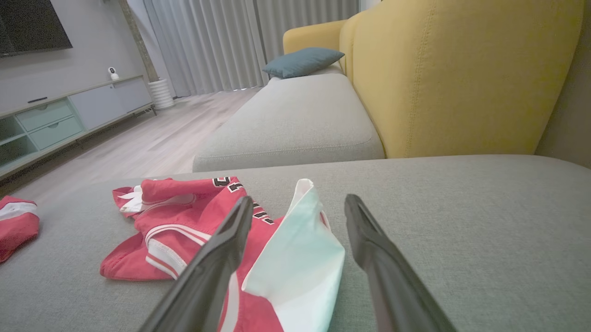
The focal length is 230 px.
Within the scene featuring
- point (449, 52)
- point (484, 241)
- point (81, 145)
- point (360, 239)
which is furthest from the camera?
point (81, 145)

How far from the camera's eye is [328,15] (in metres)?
3.057

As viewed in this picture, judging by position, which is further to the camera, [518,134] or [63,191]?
[63,191]

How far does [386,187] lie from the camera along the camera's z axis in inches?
13.10

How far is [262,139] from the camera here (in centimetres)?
65.6

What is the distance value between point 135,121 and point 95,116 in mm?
703

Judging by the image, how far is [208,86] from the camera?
371.5 cm

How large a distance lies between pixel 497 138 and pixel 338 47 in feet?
7.897

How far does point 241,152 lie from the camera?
637 millimetres

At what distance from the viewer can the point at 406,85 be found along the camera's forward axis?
1.559 ft

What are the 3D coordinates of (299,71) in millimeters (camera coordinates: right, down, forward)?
(23, -761, 1525)

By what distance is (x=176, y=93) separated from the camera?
383.0cm

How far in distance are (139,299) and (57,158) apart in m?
2.692

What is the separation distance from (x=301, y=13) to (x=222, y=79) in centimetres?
153.0

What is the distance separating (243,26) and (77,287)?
382.2 cm

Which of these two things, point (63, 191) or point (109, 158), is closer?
point (63, 191)

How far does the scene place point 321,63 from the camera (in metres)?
1.570

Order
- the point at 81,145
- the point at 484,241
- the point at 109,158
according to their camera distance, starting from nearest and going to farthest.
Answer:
1. the point at 484,241
2. the point at 109,158
3. the point at 81,145

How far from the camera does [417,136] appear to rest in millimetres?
506

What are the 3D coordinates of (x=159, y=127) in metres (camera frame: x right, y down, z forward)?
(-1.419, -0.591, 2.346)

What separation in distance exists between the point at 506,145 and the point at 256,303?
0.593m

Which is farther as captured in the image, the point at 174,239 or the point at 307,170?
the point at 307,170

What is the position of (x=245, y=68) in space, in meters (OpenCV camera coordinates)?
(-0.786, -1.812, 3.506)
